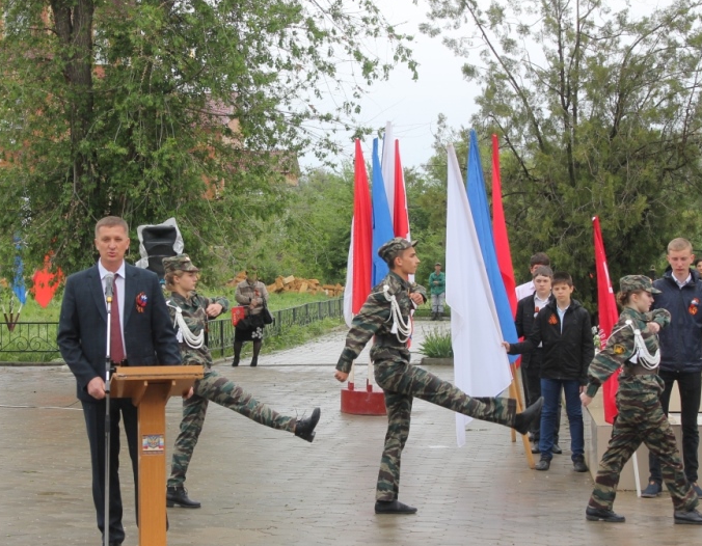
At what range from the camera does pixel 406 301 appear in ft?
27.1

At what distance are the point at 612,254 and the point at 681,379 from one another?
13.5 m

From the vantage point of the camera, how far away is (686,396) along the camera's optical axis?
8.69 meters

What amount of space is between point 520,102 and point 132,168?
836cm

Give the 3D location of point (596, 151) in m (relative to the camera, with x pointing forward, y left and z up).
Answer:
(21.11, -4.54, 2.26)

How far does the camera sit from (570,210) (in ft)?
70.6

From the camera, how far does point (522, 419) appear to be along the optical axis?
26.4 feet

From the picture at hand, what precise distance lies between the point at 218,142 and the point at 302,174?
1800 millimetres

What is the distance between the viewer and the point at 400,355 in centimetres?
816

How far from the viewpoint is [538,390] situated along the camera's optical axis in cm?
1146

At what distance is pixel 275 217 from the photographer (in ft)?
63.7

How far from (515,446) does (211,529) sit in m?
4.83

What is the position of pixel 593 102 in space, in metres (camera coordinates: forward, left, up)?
(21.66, -4.60, 3.24)

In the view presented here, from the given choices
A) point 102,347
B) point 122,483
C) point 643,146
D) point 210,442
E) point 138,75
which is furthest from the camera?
point 643,146

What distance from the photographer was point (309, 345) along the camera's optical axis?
91.7 ft

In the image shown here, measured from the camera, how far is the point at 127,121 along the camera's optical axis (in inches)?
676

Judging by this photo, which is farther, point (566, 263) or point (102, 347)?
point (566, 263)

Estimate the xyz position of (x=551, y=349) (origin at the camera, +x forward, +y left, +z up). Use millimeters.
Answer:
(10236, -1806, -686)

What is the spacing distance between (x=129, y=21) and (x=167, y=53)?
1.22 metres

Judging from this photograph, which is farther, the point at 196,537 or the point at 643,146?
the point at 643,146

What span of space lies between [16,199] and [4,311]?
10.4 metres

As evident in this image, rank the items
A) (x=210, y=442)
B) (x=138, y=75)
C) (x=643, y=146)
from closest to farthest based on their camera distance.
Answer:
(x=210, y=442) < (x=138, y=75) < (x=643, y=146)

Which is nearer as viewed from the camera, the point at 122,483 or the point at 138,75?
the point at 122,483
